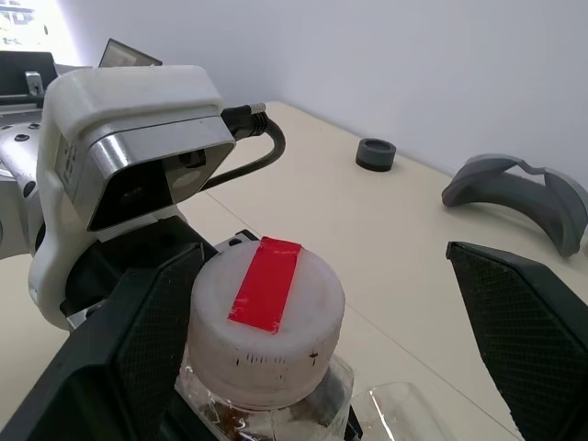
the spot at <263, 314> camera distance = 8.8 cm
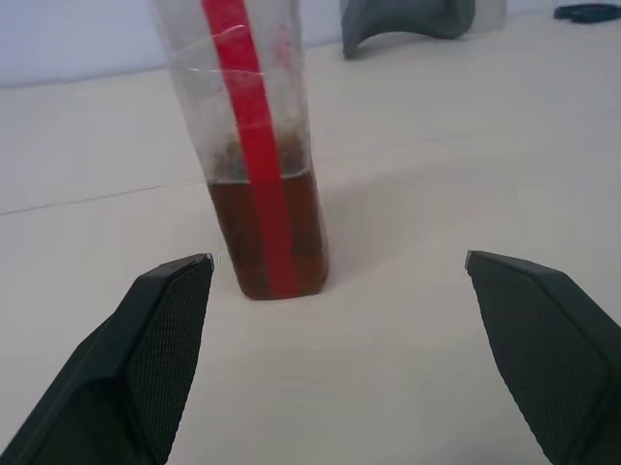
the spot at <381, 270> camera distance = 19.8 cm
